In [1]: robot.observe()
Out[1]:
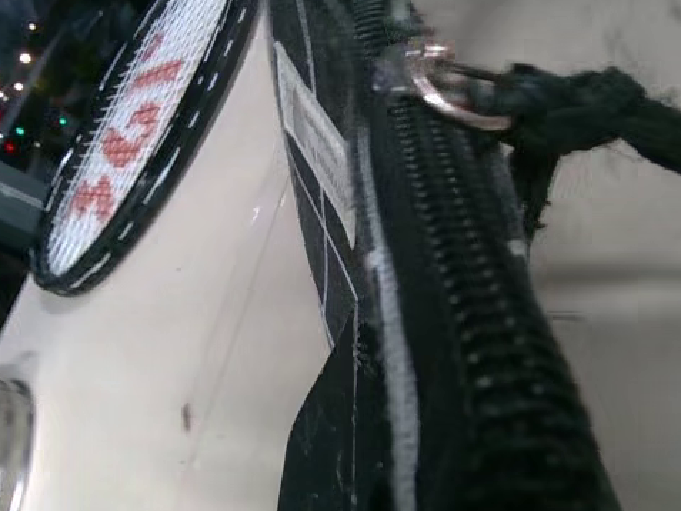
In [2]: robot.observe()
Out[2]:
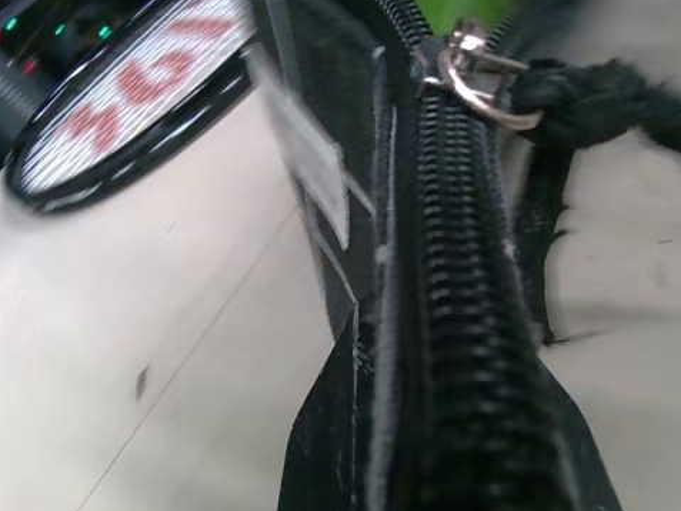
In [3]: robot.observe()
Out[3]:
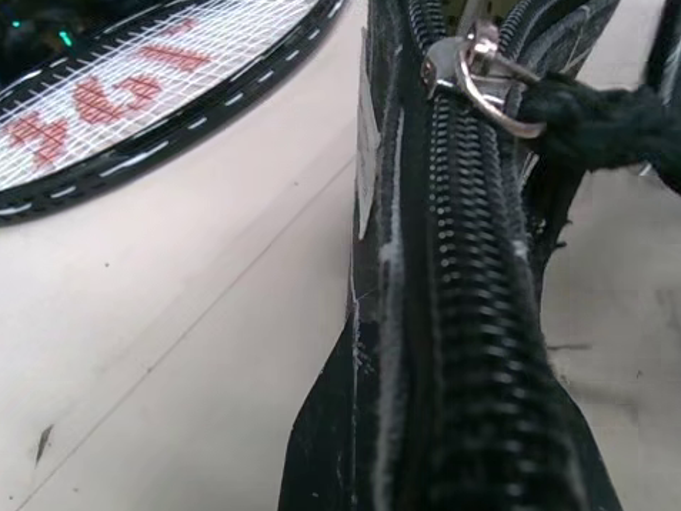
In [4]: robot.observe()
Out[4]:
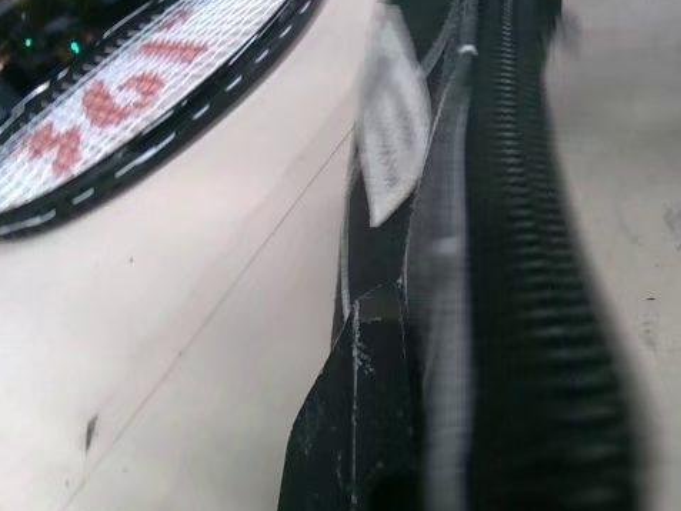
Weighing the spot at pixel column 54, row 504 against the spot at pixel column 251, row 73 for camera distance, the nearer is the spot at pixel column 54, row 504.
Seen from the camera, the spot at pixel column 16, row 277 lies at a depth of 0.333 m.
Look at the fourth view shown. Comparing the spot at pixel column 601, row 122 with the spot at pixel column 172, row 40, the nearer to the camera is the spot at pixel column 601, row 122.
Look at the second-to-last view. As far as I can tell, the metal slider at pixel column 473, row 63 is 0.073 m from the camera.
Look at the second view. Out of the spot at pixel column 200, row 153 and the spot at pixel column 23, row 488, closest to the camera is the spot at pixel column 23, row 488.
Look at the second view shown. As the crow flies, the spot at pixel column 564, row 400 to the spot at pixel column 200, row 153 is 0.314 m.
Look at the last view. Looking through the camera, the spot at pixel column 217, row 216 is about 0.279 m away.
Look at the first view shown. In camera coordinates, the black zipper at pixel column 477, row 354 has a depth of 0.061 m.
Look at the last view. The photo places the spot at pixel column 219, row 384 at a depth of 0.202 m.
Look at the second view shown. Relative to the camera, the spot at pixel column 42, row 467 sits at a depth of 0.233 m.
